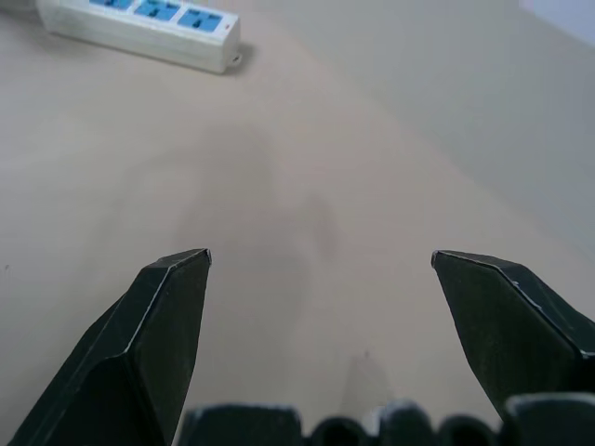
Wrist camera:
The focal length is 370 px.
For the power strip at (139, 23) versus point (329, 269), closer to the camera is point (329, 269).
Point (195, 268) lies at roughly 0.091 meters from the camera.
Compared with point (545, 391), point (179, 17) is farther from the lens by 0.253 meters.
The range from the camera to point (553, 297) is 0.067 meters.
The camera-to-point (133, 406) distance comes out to 0.061 meters.
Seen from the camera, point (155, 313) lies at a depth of 0.065 meters.
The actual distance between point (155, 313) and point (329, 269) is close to 0.173 meters.
